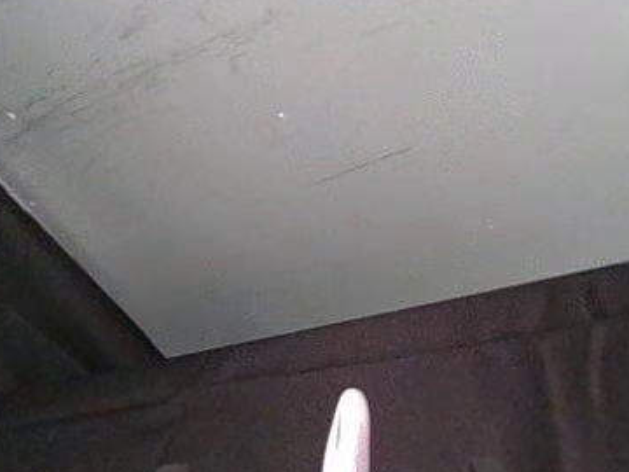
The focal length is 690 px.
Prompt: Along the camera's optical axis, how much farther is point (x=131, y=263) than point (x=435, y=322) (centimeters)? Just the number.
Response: 52.4

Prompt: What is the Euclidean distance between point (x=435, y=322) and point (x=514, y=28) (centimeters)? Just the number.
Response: 32.2

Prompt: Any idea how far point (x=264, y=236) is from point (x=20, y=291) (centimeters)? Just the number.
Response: 35.1

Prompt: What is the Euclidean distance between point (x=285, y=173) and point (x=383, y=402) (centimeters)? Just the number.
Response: 42.5

